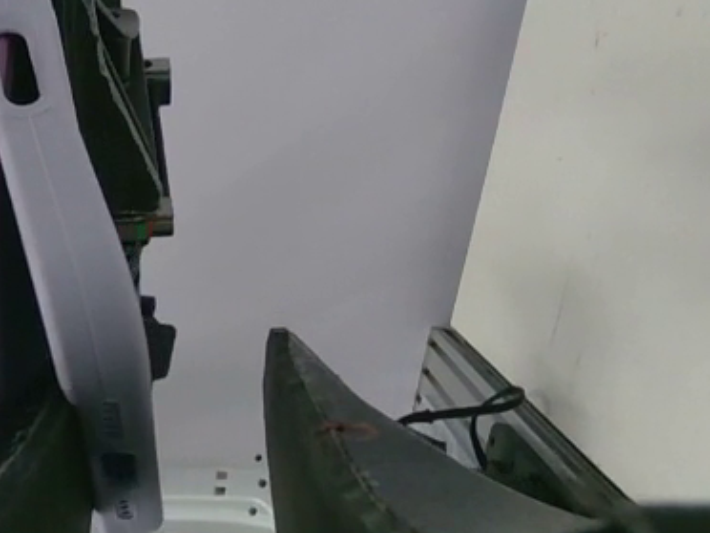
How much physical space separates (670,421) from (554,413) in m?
0.128

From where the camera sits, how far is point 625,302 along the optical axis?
0.516 meters

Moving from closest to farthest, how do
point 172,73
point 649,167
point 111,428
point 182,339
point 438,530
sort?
point 438,530 < point 111,428 < point 649,167 < point 172,73 < point 182,339

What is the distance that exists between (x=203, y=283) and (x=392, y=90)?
25.8 centimetres

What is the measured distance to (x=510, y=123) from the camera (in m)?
0.750

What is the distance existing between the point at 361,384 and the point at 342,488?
30.77 inches

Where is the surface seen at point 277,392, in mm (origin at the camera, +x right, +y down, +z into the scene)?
(-12, 19, 127)

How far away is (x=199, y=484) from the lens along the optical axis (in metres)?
0.530

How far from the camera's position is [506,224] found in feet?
2.361

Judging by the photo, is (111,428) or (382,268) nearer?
(111,428)

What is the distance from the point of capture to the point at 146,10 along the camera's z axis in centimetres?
73.5

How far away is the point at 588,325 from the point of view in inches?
21.83

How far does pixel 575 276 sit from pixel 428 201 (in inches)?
10.04

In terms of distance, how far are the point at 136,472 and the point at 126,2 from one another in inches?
27.13

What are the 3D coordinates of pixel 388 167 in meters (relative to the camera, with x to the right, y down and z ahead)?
(0.028, -0.095, 0.804)

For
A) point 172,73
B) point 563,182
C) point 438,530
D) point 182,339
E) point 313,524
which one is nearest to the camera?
point 438,530

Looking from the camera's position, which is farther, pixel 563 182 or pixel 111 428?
pixel 563 182

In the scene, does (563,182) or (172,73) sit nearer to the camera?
(563,182)

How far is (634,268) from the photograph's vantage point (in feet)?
1.687

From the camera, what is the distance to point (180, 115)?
2.498 feet

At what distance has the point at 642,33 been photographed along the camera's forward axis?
553 mm

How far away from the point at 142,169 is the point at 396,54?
1.846 feet

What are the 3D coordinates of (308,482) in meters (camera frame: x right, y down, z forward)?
(-0.006, 0.025, 0.097)
